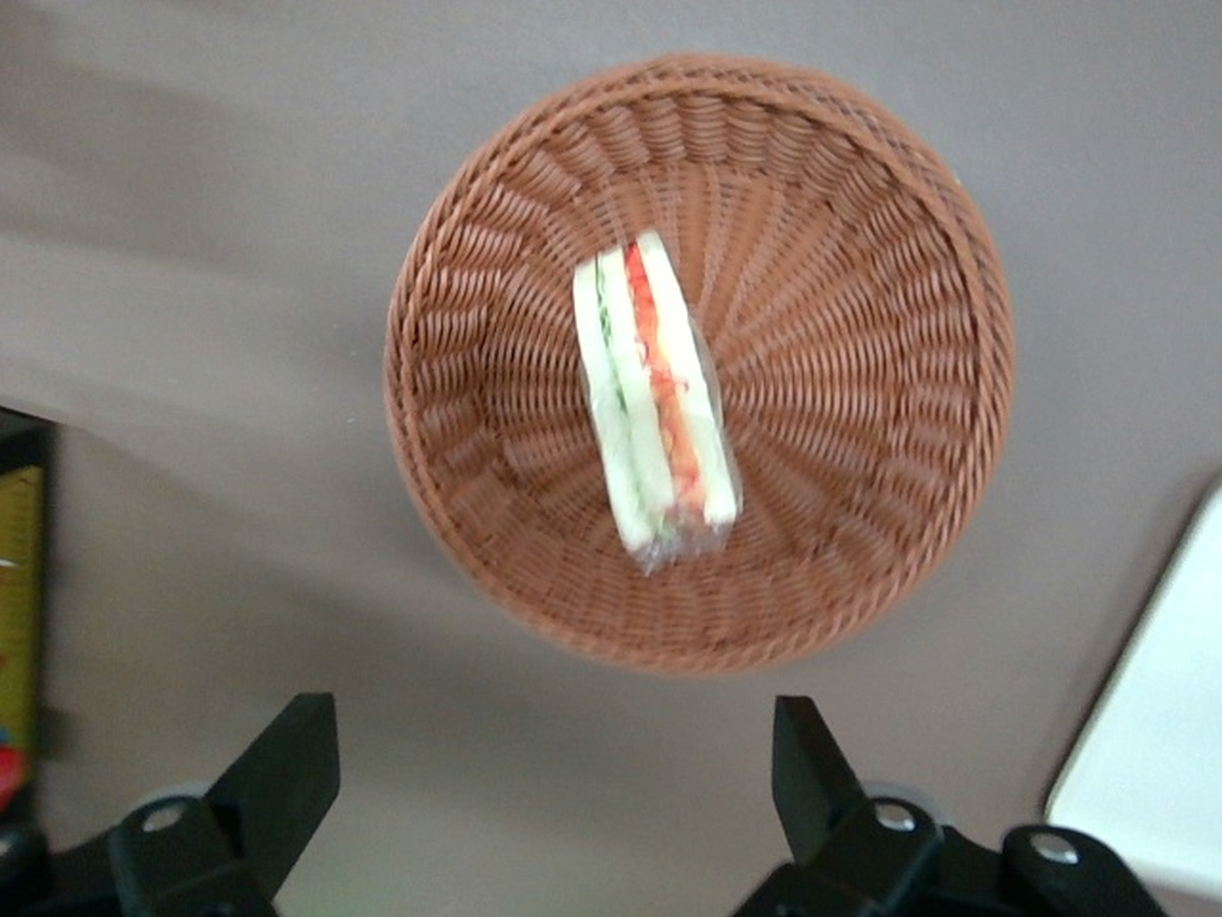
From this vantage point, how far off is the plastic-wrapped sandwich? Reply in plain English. In this image, the depth of the plastic-wrapped sandwich is roughly 11.5 inches.
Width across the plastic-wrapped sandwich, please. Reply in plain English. Measured across, the plastic-wrapped sandwich comes to 2.1 inches.
